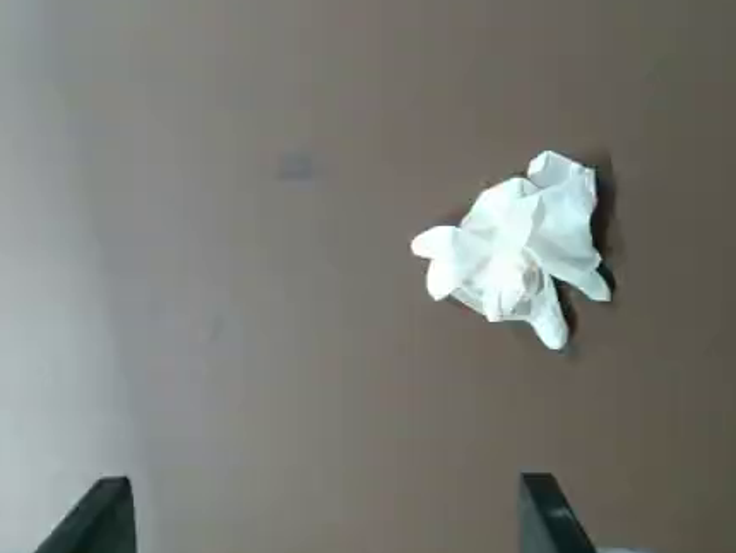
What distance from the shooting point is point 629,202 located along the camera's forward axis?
0.53m

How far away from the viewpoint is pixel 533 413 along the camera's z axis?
556 mm

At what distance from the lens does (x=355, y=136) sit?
523 millimetres

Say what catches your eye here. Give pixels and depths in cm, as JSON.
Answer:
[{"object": "gloves", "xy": [519, 249], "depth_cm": 50.8}]

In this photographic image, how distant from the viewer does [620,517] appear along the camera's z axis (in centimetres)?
56.7

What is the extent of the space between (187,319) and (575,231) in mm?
319

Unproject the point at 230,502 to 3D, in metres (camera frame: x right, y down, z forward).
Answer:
(-0.117, 0.193, 0.572)

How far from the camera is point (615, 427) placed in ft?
1.82

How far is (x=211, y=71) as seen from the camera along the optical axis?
0.52 meters

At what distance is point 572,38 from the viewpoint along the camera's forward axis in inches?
20.00

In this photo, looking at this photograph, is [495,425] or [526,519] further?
[495,425]

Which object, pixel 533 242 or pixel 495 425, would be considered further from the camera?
pixel 495 425

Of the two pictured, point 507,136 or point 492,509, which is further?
point 492,509

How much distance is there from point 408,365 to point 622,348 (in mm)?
176

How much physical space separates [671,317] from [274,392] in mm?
332

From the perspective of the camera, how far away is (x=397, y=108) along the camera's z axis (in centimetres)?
51.9

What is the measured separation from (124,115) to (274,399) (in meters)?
0.26

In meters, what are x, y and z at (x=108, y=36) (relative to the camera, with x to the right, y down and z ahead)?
(-0.205, -0.190, 0.514)
